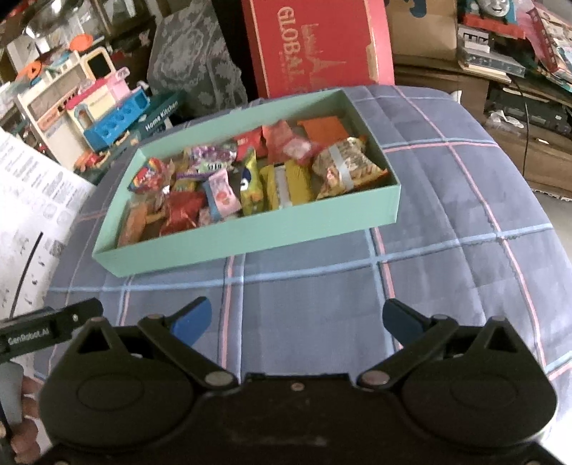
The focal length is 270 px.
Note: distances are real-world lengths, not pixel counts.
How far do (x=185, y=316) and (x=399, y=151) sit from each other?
349 mm

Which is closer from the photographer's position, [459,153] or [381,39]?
[459,153]

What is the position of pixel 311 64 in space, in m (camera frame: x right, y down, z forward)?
(0.035, -0.406, 0.538)

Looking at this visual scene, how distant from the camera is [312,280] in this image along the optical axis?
0.263 meters

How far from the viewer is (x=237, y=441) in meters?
0.037

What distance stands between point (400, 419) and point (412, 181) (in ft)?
1.030

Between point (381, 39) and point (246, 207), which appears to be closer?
point (246, 207)

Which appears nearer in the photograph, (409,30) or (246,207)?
(246,207)

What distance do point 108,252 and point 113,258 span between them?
11mm

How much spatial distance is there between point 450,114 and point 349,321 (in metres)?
0.421

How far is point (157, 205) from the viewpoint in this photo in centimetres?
35.2

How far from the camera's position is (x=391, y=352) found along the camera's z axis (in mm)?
206

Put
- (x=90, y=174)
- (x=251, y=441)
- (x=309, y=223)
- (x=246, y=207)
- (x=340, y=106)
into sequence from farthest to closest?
(x=90, y=174) → (x=340, y=106) → (x=246, y=207) → (x=309, y=223) → (x=251, y=441)

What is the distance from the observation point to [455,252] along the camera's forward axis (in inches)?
9.57

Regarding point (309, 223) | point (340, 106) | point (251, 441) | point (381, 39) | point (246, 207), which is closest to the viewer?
point (251, 441)

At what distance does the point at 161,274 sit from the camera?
1.000 ft

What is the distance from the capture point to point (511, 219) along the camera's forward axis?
251 mm

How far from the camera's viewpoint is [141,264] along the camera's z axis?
29.5 cm

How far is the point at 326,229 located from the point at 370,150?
11.4cm

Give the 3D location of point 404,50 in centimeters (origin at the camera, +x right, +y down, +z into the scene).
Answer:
(29.1, -50.0, 54.6)

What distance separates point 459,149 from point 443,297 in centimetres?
24.0

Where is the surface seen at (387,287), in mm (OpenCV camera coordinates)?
(87, 50, 242)

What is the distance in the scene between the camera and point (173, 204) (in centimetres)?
31.6
